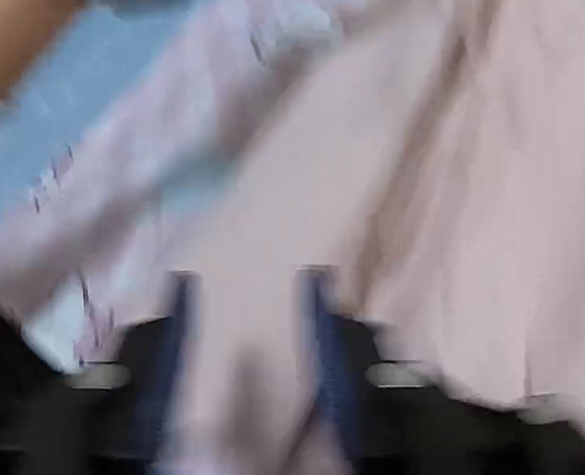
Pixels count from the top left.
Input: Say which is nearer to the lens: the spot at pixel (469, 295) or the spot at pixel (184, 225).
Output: The spot at pixel (469, 295) is nearer.
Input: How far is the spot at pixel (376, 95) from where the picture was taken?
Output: About 299 mm.
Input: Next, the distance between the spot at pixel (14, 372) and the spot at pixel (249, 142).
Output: Somewhere around 269 mm.
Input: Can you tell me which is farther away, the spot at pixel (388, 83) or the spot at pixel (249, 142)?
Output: The spot at pixel (249, 142) is further away.
